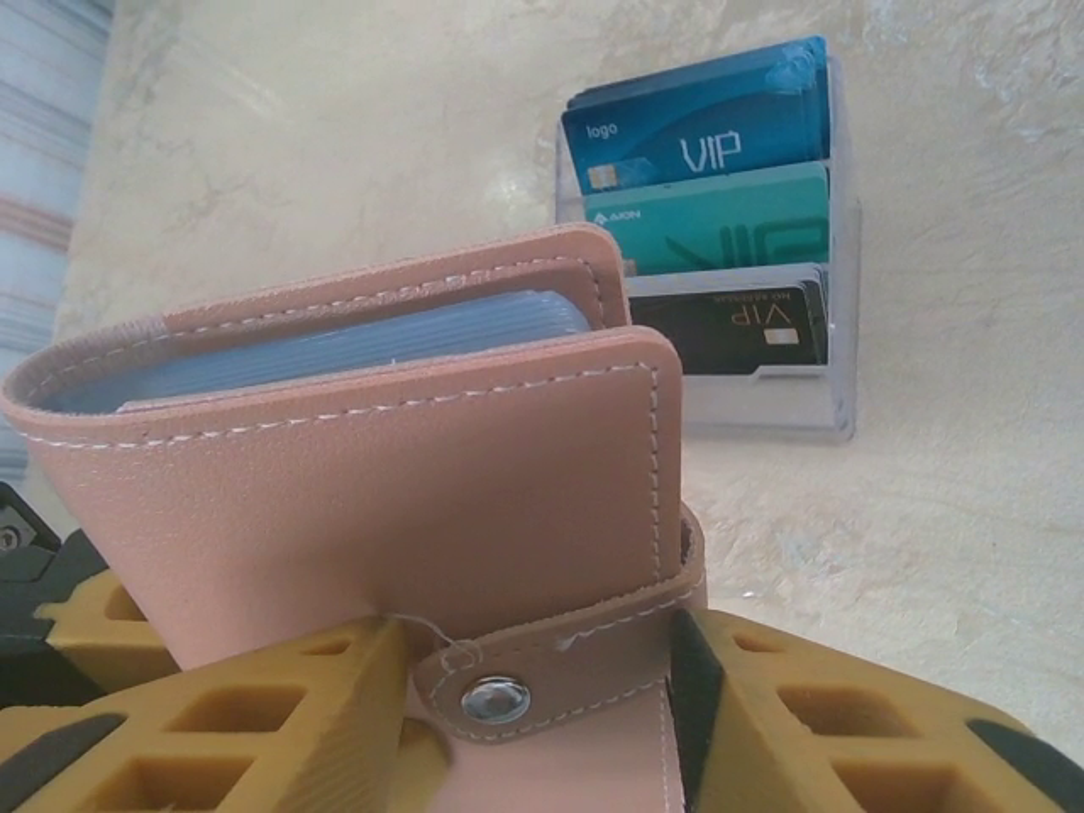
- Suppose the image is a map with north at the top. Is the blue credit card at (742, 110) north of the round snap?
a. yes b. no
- a
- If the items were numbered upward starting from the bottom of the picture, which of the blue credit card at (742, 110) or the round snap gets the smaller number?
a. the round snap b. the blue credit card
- a
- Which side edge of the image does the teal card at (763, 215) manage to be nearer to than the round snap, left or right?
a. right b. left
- a
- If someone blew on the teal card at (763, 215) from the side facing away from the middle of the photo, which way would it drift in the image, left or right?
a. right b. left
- b
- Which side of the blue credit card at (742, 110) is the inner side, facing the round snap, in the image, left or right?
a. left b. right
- a
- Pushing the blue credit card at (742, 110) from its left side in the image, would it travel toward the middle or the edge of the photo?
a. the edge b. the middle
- a
